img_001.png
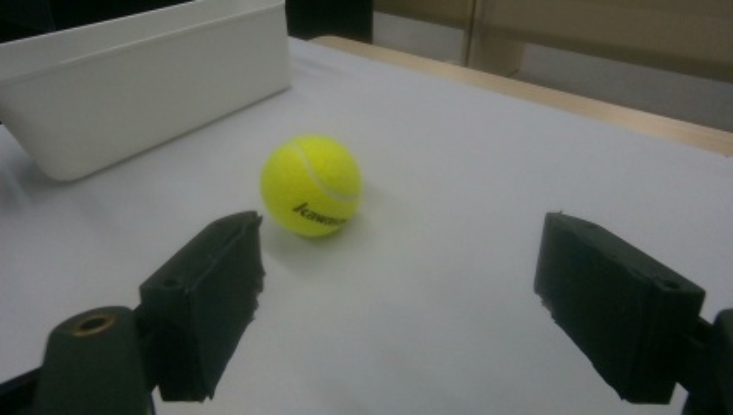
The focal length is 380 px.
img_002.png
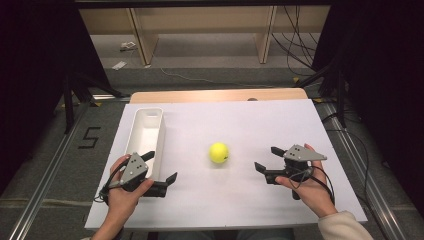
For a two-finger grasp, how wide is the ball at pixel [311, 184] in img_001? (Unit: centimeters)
The ball at pixel [311, 184] in img_001: about 6.3 centimetres.
